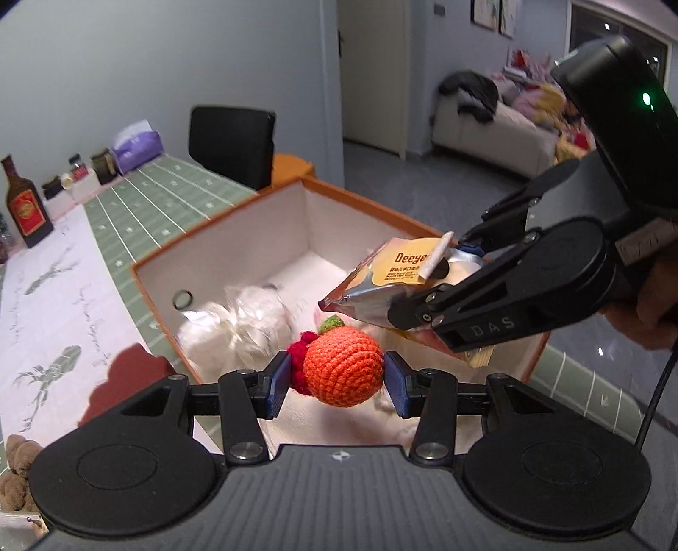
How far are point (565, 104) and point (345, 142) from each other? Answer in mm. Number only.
2150
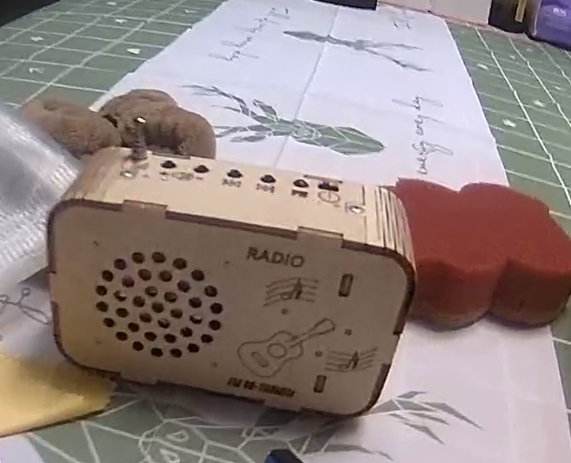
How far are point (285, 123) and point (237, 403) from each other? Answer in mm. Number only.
268
